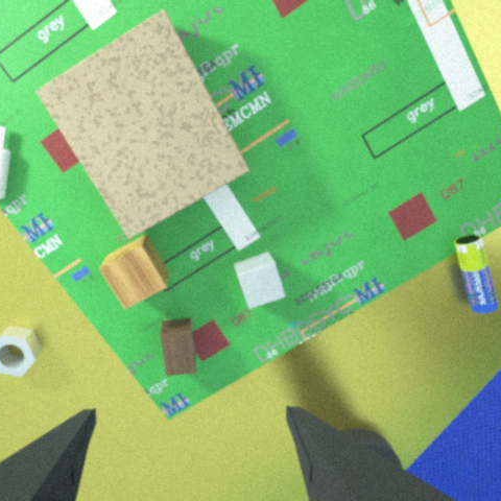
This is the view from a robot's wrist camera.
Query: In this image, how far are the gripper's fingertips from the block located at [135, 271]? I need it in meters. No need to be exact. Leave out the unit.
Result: 0.24
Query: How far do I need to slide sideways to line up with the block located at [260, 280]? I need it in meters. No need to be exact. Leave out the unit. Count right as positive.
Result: +0.06
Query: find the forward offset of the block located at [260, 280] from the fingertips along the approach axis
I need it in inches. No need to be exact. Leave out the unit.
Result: 9
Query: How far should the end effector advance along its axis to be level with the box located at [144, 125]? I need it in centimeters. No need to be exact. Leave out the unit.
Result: 22
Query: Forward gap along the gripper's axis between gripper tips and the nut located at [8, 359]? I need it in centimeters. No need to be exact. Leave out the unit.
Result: 27
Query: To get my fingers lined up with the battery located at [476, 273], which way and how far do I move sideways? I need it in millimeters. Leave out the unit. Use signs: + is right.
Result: +253
